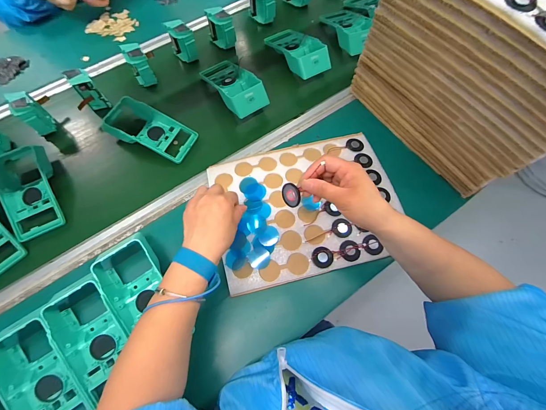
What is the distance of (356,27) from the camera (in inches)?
25.75

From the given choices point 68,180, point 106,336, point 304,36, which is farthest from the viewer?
point 304,36

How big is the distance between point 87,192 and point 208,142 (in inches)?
10.27

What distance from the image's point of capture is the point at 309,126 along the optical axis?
0.549 meters

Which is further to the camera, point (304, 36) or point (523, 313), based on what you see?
point (304, 36)

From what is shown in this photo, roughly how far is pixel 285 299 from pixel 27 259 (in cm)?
47.1

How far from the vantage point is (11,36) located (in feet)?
2.324

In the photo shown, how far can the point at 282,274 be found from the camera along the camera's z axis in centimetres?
42.0

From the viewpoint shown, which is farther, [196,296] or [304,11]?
[304,11]

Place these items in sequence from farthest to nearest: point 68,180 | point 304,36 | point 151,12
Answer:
point 151,12 → point 304,36 → point 68,180

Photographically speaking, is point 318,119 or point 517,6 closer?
point 517,6

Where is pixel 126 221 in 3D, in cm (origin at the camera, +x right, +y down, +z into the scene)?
(-27.3, 3.0, 48.1)

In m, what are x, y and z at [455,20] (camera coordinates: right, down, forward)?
(0.236, -0.238, 0.343)

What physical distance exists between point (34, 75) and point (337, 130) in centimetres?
76.7

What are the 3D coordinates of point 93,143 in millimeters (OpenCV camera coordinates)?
(-393, -134, 563)

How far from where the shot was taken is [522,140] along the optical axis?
0.353 metres

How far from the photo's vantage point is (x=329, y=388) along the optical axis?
262mm

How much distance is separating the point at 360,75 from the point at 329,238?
1.132 ft

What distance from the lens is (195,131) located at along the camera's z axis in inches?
21.60

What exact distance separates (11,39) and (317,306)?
1.033m

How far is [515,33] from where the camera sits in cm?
30.3

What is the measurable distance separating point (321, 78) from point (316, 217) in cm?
35.8

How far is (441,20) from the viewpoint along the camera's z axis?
1.167 ft
